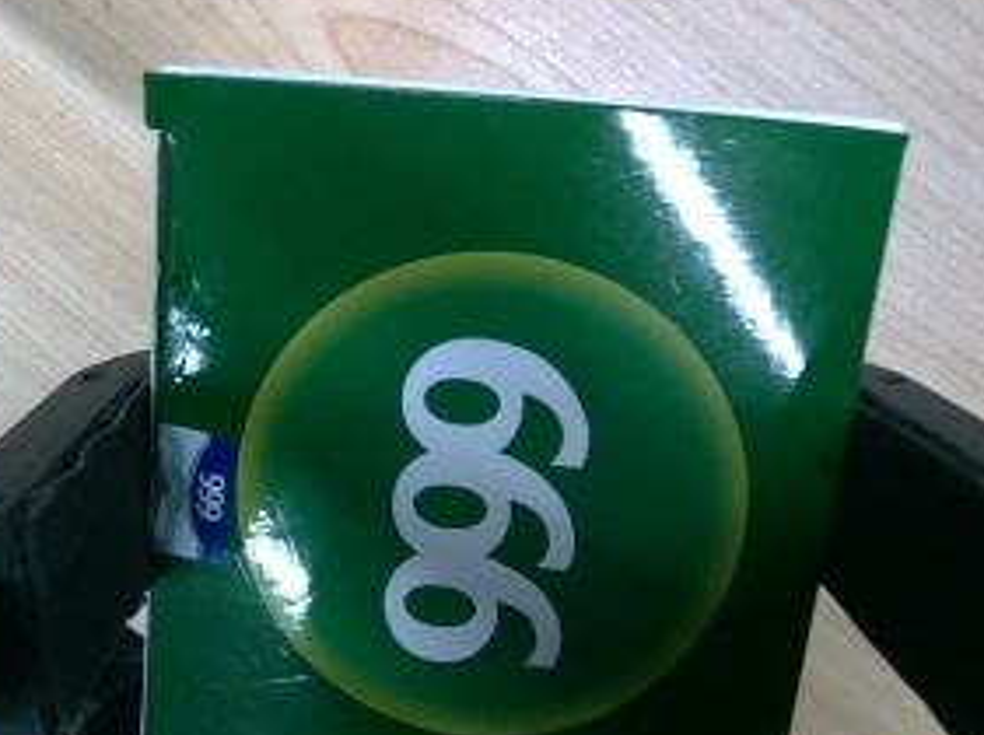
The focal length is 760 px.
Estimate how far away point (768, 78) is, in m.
0.142
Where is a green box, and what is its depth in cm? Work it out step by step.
Pixel: (516, 295)
Opposite edges: (157, 412), (850, 417)
Span in the image = √((850 − 157)² + (417 − 412)²) = 693 px
True span ≈ 6.7 cm
Depth = focal length × true span / span in the image = 760 × 6.7 / 693 = 7.3 cm
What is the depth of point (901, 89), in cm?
14.0
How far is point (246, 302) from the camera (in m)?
0.073
